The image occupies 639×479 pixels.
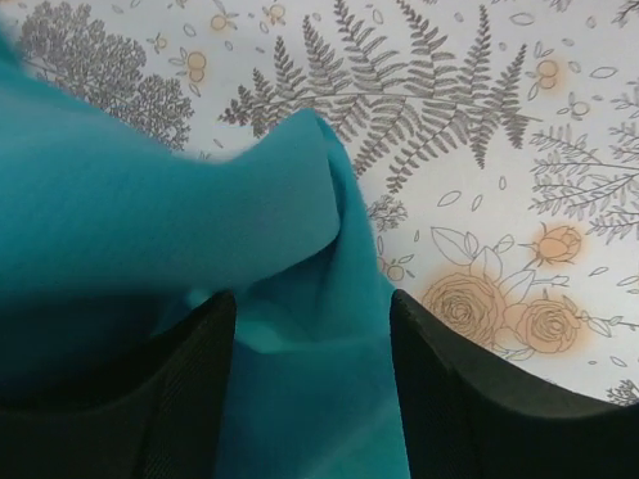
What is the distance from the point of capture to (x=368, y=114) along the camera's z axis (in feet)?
0.85

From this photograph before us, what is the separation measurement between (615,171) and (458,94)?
0.266ft

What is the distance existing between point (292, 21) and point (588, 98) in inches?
5.96

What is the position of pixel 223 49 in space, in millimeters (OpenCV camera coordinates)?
(-53, -104, 275)

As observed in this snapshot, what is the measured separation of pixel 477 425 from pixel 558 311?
19.8 cm

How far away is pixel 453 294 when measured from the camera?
25.3cm

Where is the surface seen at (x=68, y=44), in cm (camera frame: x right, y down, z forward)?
(-14.9, -11.6, 29.6)

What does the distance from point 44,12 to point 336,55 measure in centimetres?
18.3

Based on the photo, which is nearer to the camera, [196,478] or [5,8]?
[196,478]

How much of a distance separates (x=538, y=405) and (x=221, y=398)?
80 mm

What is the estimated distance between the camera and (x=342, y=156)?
256 millimetres

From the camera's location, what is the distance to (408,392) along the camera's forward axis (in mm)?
116

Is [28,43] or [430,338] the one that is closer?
[430,338]

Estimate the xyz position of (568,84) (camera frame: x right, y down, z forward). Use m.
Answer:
(0.117, -0.073, 0.237)

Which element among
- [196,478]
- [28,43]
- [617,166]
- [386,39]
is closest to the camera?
[196,478]

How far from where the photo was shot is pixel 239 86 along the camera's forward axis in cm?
27.3

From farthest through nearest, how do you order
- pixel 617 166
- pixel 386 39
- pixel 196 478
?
pixel 386 39 → pixel 617 166 → pixel 196 478

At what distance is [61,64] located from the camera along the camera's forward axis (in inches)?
11.72

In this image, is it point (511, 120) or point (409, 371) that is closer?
point (409, 371)

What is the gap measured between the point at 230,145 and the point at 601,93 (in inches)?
7.29

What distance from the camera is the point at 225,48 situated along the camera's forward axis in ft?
0.90

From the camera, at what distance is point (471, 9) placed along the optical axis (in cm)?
24.5

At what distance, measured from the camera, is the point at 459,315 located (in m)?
0.25
